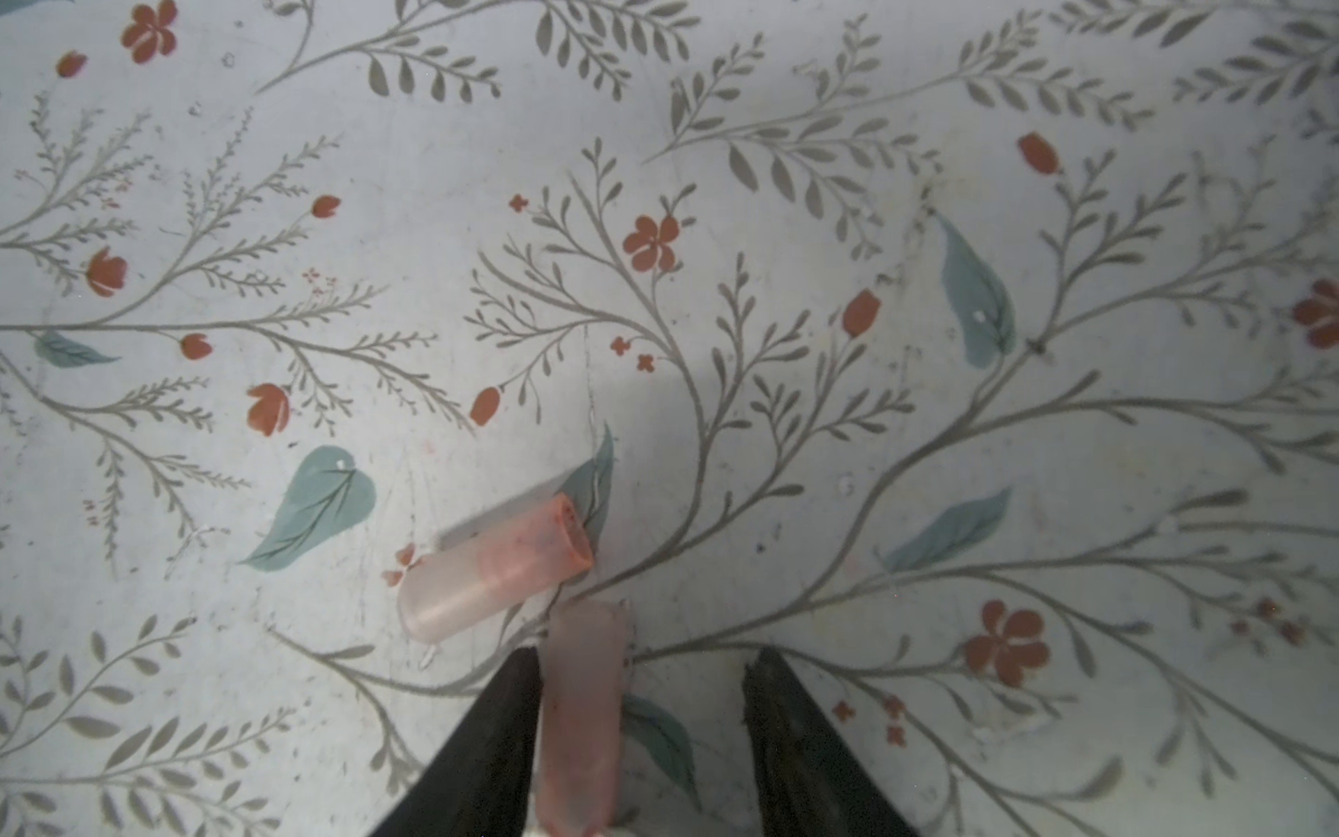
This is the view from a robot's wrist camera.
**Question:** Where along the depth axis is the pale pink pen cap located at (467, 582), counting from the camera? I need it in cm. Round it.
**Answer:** Close to 10cm.

